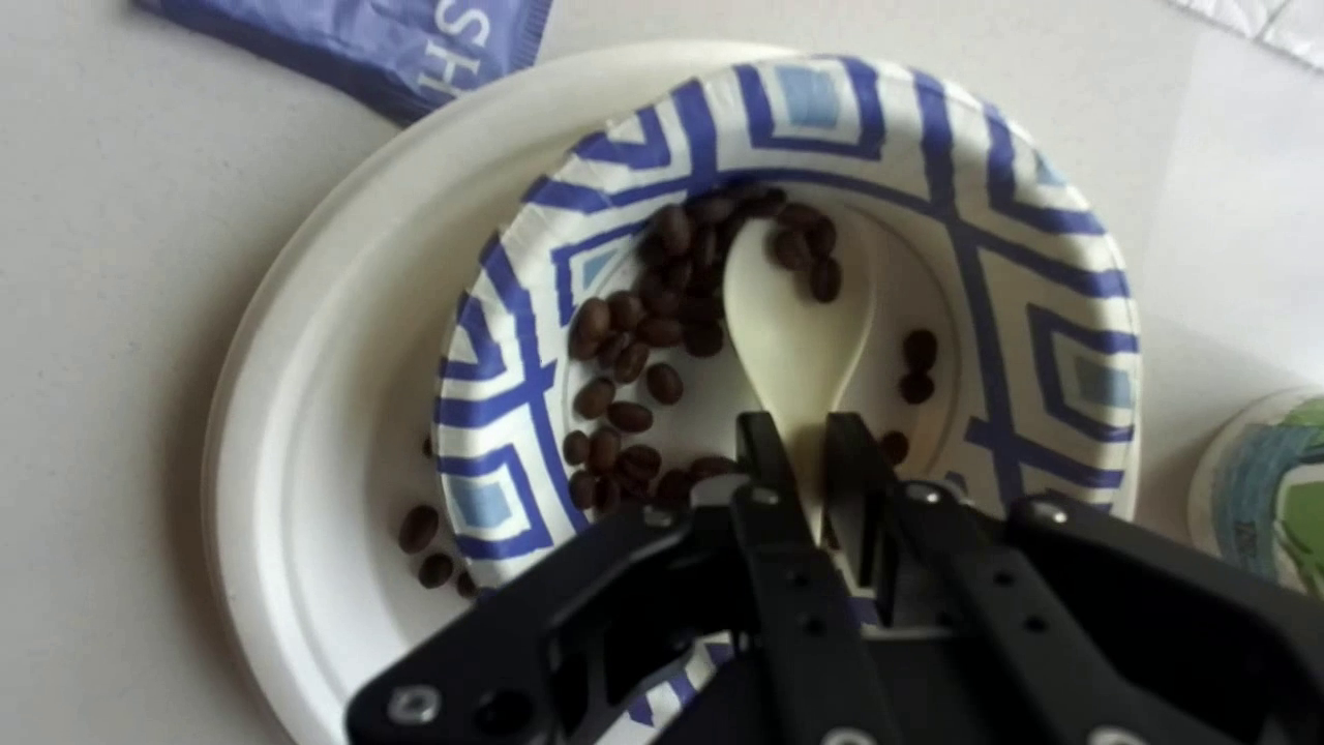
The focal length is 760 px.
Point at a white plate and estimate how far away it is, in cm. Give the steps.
Position in the image: (314, 472)
Edges: (243, 651), (592, 53)
Span in pixels = √((592 - 243)² + (651 - 53)²) = 692 px
Physical span ≈ 15.9 cm
Depth = focal length · physical span / span in pixels = 760 · 15.9 / 692 = 17.5 cm
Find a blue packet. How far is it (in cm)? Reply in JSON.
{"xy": [407, 53], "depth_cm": 15.7}
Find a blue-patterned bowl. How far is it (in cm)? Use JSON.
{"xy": [848, 127], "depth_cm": 14.2}
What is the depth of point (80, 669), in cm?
19.6
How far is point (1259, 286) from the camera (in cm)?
20.8
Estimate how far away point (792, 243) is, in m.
0.18
